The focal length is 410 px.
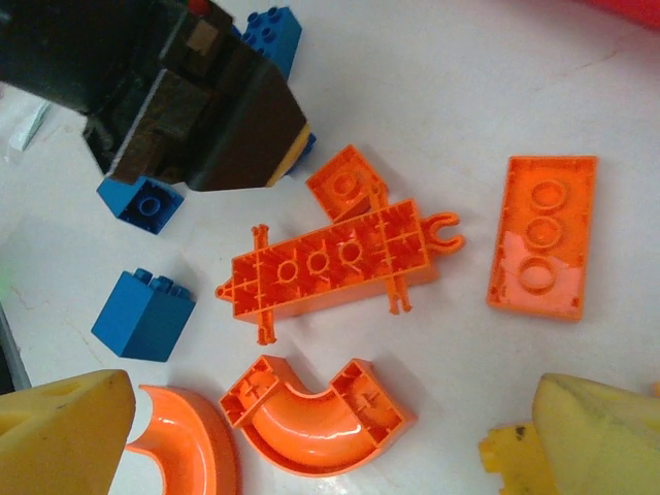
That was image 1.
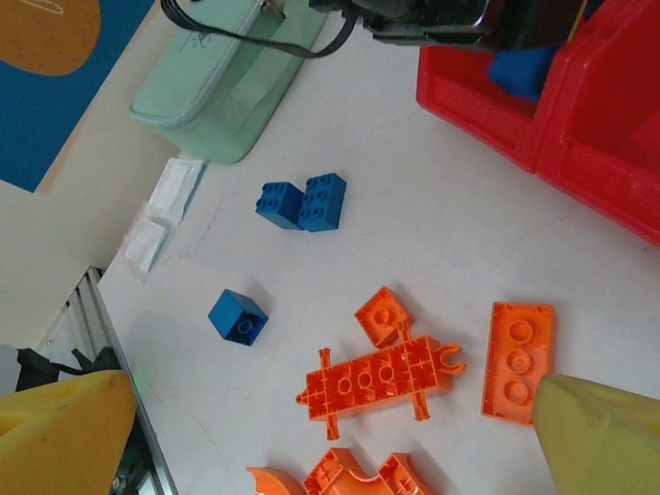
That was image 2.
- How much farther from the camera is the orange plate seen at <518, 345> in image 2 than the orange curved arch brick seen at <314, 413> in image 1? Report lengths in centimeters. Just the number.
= 5.2
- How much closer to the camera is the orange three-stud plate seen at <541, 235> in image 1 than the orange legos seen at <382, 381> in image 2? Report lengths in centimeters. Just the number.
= 9.3
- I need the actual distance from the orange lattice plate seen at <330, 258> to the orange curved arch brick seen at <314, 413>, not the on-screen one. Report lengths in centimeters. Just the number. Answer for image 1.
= 6.7
